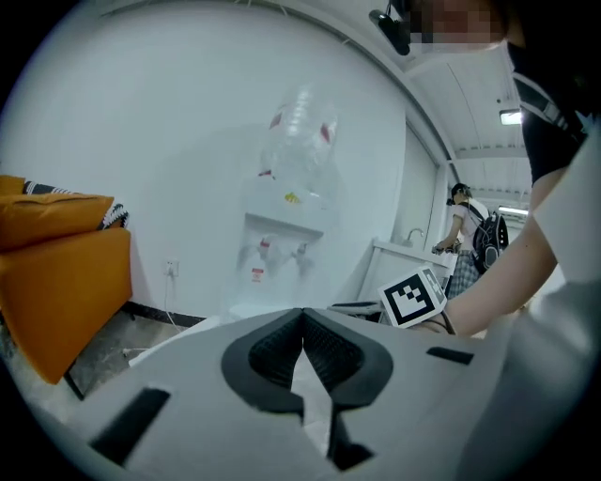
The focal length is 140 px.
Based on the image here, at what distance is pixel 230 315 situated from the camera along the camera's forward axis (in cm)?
37.4

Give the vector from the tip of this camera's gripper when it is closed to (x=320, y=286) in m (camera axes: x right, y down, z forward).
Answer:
(0.128, 0.262, 0.830)

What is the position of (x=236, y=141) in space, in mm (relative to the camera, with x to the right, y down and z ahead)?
(-328, -502, 597)

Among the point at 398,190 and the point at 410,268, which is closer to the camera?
the point at 410,268

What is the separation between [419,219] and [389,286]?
7.106 feet

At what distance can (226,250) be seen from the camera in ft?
2.227

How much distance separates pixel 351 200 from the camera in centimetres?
92.8

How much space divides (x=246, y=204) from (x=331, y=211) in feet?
0.839

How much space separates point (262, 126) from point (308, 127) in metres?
0.387

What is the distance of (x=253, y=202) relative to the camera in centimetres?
35.0

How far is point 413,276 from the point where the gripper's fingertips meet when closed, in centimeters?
14.5

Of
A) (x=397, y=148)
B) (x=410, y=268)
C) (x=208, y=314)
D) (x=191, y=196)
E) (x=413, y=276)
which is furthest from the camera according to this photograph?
(x=397, y=148)

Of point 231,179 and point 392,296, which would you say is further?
point 231,179

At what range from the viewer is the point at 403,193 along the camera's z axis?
4.460 feet

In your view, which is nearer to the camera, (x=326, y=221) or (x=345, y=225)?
(x=326, y=221)

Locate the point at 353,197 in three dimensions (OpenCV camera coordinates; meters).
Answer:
(0.367, -0.296, 0.932)

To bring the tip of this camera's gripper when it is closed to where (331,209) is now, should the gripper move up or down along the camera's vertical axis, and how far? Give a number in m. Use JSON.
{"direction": "up", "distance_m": 0.151}

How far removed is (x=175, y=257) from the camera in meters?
0.579

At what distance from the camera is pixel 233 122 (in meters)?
0.568

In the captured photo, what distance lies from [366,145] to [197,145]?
111.8cm

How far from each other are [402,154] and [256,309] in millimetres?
1738

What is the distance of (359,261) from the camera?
1.052m

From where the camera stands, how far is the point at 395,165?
108.8 centimetres

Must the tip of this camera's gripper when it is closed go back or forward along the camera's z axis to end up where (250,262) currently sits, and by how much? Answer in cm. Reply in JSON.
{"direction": "forward", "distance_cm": 29.4}

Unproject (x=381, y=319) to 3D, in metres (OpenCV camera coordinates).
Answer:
(0.115, 0.114, 0.171)

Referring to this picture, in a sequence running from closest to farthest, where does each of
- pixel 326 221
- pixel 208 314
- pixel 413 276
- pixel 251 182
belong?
pixel 413 276
pixel 251 182
pixel 326 221
pixel 208 314

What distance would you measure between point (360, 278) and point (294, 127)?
3.625ft
